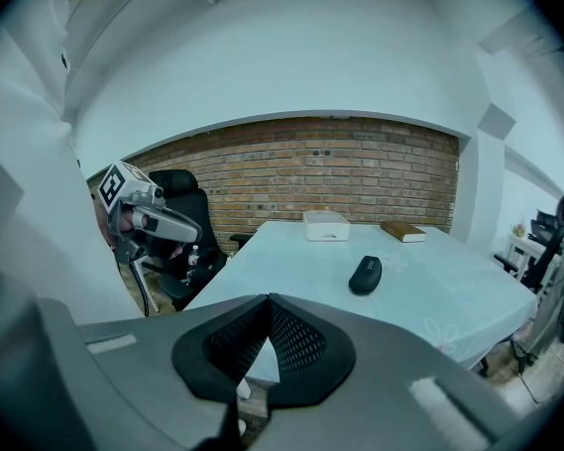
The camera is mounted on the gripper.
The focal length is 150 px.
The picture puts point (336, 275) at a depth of 42.1cm.
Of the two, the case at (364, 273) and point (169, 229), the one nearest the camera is point (169, 229).
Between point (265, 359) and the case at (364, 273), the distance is 29.9cm.
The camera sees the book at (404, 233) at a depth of 62.5cm.
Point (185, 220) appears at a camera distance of 20.0cm.
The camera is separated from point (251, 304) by 9.1cm.
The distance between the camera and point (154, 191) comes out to 20.4cm.
